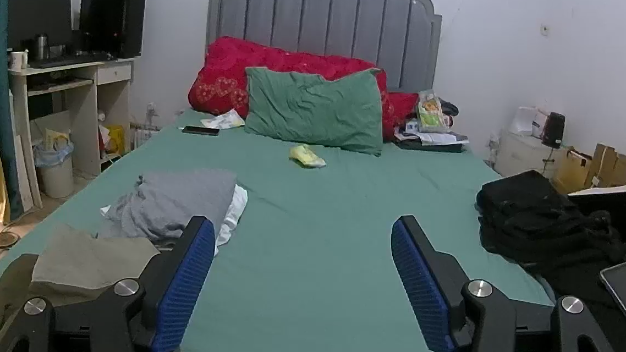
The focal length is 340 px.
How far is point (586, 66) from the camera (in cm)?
211.9
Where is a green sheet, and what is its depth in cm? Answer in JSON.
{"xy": [335, 267], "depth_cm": 65.4}
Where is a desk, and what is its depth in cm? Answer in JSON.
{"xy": [71, 102], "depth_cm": 160.1}
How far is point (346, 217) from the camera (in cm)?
86.7
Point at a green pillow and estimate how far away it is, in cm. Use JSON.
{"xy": [316, 110], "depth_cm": 143.8}
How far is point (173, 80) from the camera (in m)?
2.04
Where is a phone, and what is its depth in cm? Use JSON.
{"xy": [200, 131], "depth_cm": 139.5}
